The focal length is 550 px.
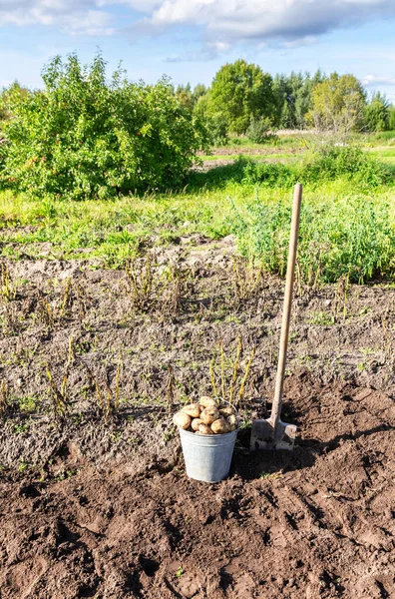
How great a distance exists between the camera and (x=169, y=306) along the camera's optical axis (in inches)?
208

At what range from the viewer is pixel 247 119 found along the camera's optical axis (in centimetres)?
3578

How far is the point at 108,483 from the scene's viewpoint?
3.29 m

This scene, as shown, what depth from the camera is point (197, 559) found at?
8.92 feet

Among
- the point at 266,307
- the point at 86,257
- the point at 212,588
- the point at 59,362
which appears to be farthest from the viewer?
the point at 86,257

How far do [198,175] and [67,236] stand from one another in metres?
6.64

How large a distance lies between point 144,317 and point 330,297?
1.91m

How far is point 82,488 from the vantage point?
3.27 meters

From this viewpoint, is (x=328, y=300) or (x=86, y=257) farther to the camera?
(x=86, y=257)

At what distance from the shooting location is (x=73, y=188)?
11.6 meters

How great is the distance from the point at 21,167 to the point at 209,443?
398 inches

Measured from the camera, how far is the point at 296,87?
55594 millimetres

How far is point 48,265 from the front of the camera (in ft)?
22.4

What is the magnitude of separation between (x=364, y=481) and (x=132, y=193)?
9.59 m

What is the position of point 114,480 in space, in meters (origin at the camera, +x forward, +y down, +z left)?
(3.32, 1.09, 0.50)

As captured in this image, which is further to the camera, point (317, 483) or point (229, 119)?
point (229, 119)

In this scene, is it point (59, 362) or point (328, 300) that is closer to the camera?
point (59, 362)

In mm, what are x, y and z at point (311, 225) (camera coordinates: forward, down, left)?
(6297, -848, -1303)

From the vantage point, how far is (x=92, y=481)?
332 cm

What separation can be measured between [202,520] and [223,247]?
15.6ft

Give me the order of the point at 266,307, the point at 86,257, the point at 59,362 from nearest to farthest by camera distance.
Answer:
1. the point at 59,362
2. the point at 266,307
3. the point at 86,257

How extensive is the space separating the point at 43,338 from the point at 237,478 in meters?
2.40

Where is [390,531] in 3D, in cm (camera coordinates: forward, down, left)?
(292, 123, -102)
